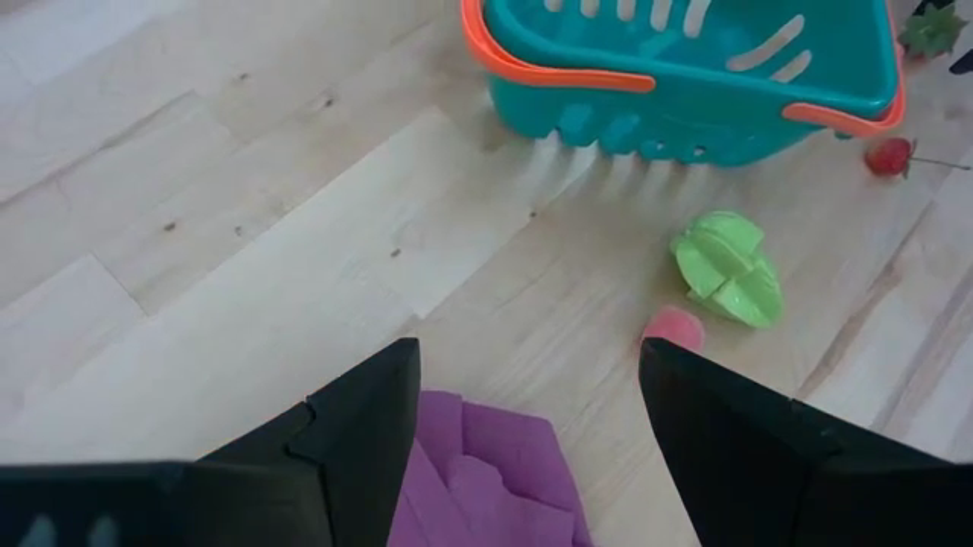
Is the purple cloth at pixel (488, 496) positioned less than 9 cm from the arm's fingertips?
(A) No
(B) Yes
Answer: A
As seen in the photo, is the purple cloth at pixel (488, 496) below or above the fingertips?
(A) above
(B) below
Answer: B
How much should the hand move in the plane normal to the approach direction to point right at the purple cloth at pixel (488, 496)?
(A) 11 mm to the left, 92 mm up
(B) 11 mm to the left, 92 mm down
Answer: B
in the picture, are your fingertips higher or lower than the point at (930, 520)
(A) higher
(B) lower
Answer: A
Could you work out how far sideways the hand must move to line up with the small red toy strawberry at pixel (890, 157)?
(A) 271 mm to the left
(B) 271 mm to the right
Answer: B
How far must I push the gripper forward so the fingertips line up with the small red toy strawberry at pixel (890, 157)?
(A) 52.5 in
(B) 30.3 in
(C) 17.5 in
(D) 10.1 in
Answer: D
